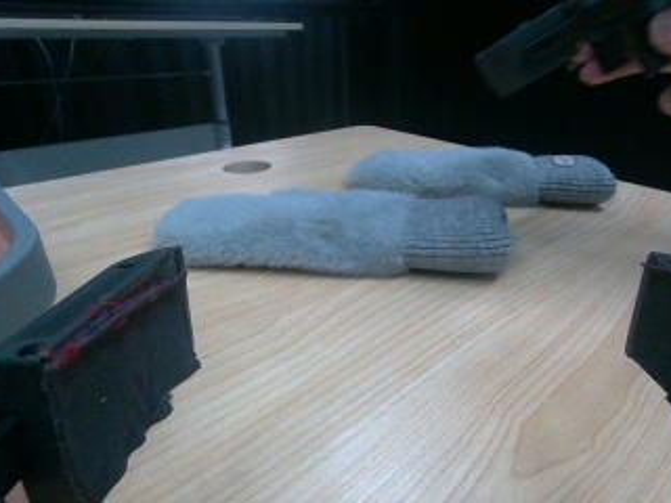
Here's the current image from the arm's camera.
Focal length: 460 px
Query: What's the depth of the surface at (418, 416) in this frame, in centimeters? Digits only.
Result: 17.1
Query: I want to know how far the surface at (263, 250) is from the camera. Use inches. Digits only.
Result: 10.8
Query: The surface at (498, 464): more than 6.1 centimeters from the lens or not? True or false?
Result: True
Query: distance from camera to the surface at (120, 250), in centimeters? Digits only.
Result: 30.9
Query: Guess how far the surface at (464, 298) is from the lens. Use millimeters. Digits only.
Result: 245
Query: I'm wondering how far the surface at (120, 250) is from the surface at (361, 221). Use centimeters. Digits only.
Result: 16.4
